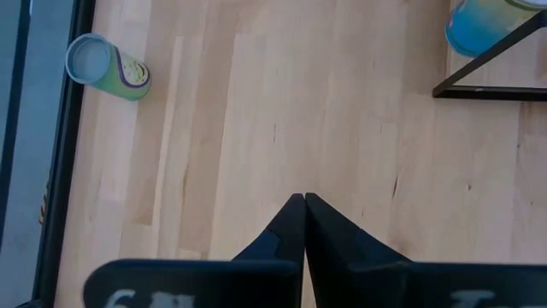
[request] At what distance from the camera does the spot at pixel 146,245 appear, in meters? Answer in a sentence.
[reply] The spot at pixel 146,245 lies at roughly 0.403 m from the camera.
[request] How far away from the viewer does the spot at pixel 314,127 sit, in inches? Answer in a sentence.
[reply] The spot at pixel 314,127 sits 14.8 in from the camera.
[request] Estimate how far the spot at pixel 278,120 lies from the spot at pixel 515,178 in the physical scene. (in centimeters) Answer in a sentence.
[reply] Measured point to point, the spot at pixel 515,178 and the spot at pixel 278,120 are 30.4 cm apart.
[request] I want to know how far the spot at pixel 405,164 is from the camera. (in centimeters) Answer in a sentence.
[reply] Looking through the camera, the spot at pixel 405,164 is about 35.4 cm away.
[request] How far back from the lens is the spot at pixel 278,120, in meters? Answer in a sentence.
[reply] Relative to the camera, the spot at pixel 278,120 sits at a depth of 0.385 m.
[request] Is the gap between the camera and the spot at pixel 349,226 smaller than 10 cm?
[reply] Yes
